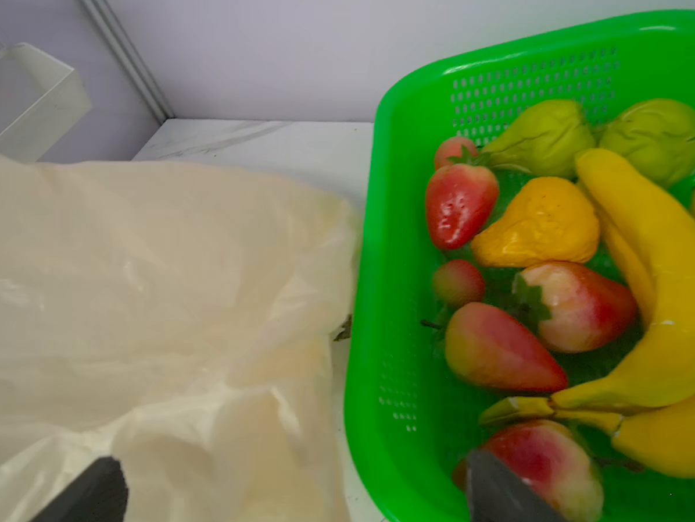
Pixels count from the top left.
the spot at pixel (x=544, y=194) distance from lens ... 30.8 centimetres
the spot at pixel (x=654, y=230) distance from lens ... 27.2 centimetres
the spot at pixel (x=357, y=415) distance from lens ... 22.2 centimetres
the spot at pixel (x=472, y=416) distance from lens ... 29.8 centimetres
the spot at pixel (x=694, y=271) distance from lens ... 25.4 centimetres
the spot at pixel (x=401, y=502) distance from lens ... 20.1 centimetres
